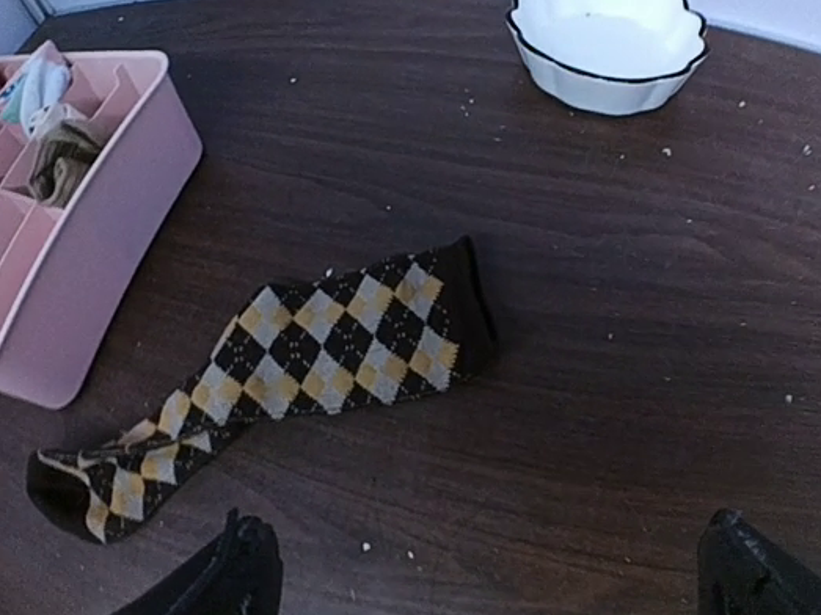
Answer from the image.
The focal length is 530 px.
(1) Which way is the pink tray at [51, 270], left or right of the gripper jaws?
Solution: left
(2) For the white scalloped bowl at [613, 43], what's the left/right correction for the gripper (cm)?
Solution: right by 10
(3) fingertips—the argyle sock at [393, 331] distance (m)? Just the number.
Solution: 0.19
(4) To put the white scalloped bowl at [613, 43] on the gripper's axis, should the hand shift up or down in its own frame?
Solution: up
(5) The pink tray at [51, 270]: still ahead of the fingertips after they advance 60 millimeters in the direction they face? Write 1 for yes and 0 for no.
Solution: 1
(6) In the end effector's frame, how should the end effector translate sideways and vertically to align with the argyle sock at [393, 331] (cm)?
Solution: left by 5, then down by 5
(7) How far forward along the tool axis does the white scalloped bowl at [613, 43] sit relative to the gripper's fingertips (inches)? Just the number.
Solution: 14
